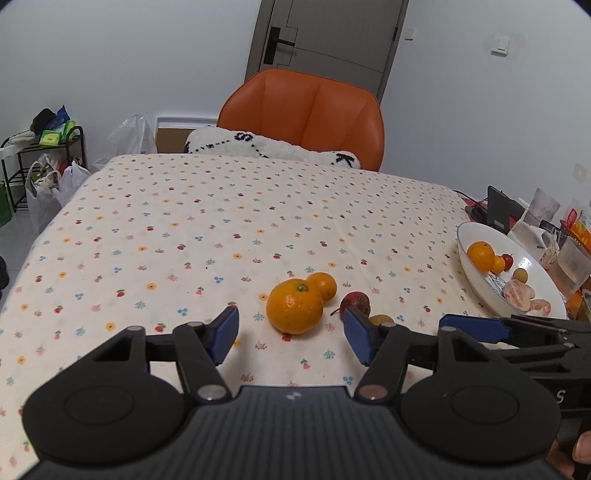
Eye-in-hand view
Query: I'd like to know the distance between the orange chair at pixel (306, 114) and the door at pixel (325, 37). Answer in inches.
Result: About 38.7 inches, straight-line.
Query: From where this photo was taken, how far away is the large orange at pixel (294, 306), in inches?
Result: It's 6.8 inches away.
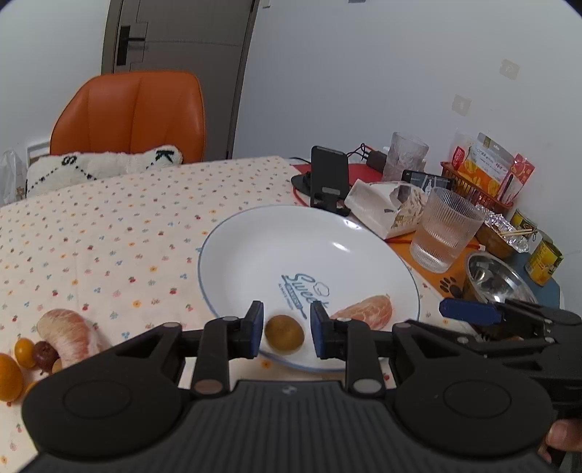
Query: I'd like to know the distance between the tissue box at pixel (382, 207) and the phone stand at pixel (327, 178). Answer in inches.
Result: About 4.0 inches, straight-line.
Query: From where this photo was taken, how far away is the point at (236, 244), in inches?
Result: It's 10.5 inches away.
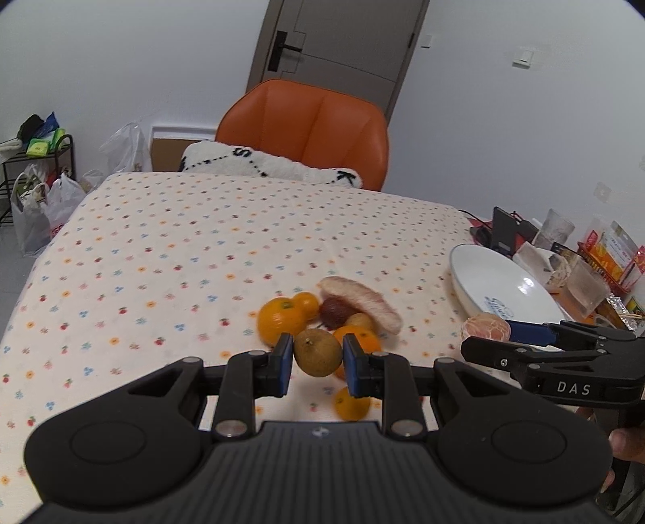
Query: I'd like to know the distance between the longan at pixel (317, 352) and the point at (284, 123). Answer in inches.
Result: About 30.2 inches, straight-line.
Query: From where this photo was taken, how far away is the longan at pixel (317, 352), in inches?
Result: It's 5.7 inches away.
